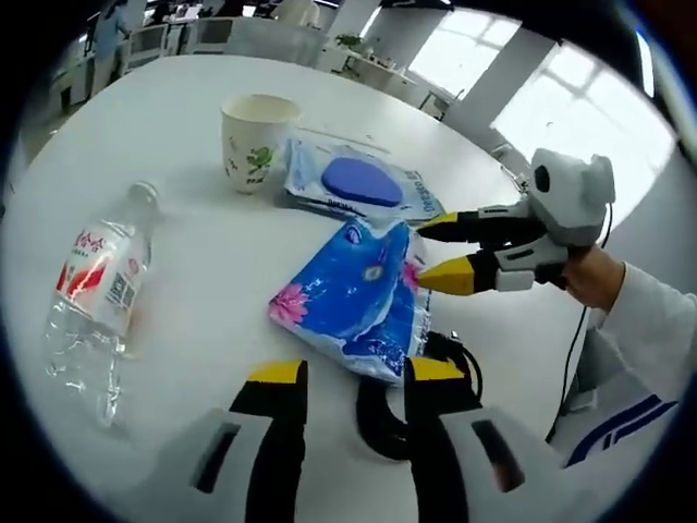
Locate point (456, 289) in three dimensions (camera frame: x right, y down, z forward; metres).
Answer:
(0.075, 0.022, 0.160)

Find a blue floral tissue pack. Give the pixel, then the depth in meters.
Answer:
(355, 296), 0.167 meters

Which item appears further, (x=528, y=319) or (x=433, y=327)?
(x=528, y=319)

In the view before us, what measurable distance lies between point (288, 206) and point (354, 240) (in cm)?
7.2

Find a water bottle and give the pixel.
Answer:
[93, 300]

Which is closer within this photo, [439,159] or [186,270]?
[186,270]

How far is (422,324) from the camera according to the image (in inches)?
6.85

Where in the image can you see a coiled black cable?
(377,422)

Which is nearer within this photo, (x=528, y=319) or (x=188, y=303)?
(x=188, y=303)

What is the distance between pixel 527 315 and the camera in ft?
1.039

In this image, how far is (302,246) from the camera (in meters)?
0.193

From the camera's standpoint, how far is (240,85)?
33.2cm

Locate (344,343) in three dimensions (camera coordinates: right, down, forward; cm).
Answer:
(-0.7, 4.6, 12.0)

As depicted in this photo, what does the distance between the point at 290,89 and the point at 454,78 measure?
3332 millimetres

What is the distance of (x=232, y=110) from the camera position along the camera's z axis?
14.2cm

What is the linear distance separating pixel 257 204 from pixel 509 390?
0.355 m

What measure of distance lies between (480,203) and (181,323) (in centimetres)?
57.3

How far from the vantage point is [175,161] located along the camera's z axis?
0.174 m

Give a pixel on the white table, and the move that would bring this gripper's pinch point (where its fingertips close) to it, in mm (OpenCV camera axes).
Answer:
(196, 207), offset (-138, -96, 38)

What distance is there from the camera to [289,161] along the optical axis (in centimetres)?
21.3

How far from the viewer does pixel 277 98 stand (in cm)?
16.9

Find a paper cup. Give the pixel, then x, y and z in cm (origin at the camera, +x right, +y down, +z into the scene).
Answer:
(257, 140), at (-7.7, -9.3, 14.9)
